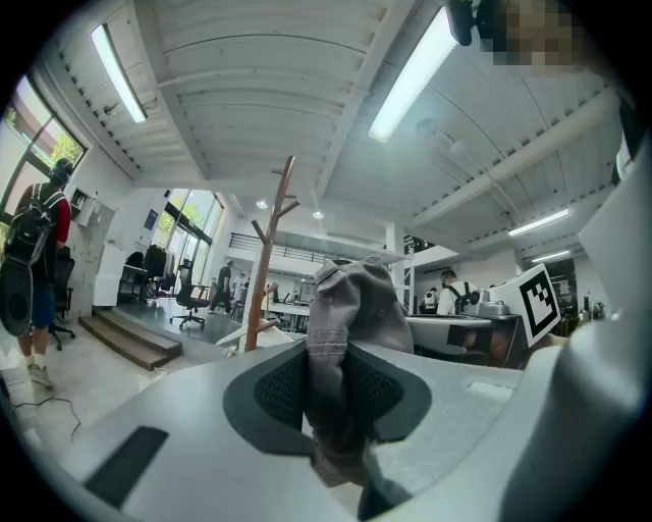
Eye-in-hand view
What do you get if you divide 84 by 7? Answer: Dividing 84 by 7 gives 12.
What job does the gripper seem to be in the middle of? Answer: Handling a piece of grey fabric
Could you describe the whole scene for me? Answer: A gripper with dark pads is close to a bunched-up grey cloth above a pale surface. Behind it is a bright, white indoor workspace with long ceiling lights, desks, office chairs and large windows. A few people are around, including someone on the left wearing a backpack and blue shorts.
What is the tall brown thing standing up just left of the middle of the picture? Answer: A wooden coat rack or stand with pegs
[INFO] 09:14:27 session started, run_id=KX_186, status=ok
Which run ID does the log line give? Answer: KX_186
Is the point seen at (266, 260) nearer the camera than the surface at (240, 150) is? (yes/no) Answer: Yes
